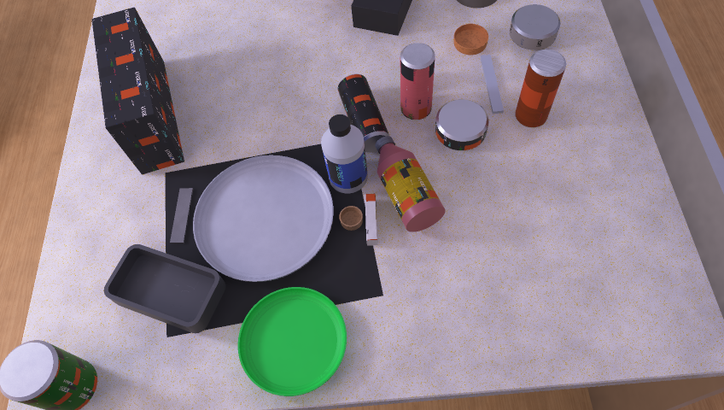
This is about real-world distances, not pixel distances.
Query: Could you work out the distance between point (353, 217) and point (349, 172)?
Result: 8 cm
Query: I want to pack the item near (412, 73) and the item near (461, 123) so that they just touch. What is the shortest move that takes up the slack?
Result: 2 cm
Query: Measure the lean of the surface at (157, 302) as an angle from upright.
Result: 90°
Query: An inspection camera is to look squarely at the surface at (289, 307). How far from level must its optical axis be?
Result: 90°
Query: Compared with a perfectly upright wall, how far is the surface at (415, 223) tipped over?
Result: 0°
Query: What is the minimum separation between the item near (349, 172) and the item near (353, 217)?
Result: 3 cm
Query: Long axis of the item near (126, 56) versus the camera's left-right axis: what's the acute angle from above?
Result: 72°
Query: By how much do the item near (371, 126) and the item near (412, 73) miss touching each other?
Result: 4 cm
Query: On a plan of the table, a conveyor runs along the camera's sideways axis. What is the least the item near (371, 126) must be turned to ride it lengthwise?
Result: 73°
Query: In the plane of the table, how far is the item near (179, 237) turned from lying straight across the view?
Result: 90°
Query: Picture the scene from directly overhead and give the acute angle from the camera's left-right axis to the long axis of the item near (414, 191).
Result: 67°
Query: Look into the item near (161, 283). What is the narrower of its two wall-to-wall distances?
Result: 8 cm
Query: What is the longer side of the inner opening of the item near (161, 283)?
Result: 14 cm
